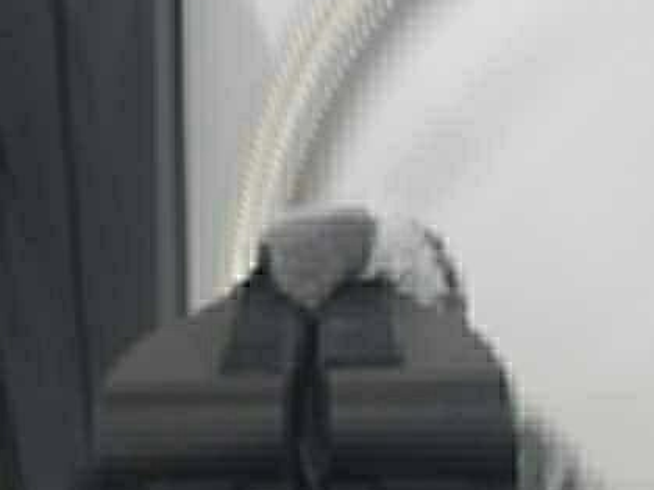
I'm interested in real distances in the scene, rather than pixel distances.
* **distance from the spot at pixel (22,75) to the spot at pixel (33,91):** 9 millimetres.
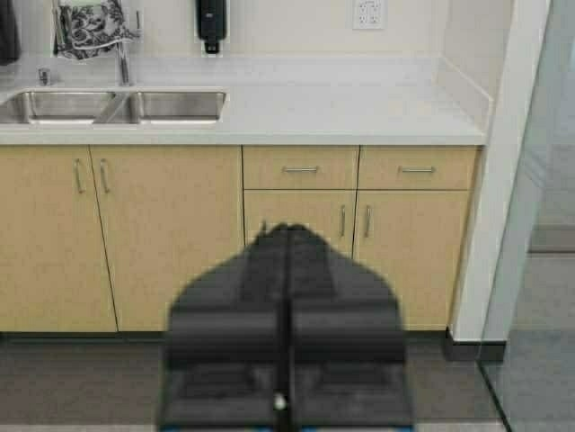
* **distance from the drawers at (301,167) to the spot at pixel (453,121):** 466 millimetres.
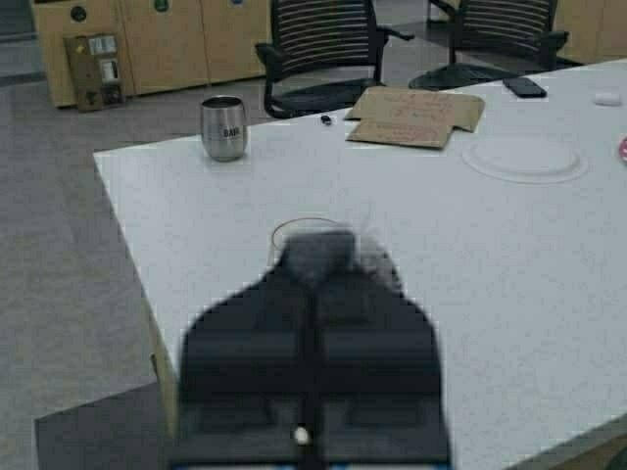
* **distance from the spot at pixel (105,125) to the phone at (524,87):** 2755 millimetres.
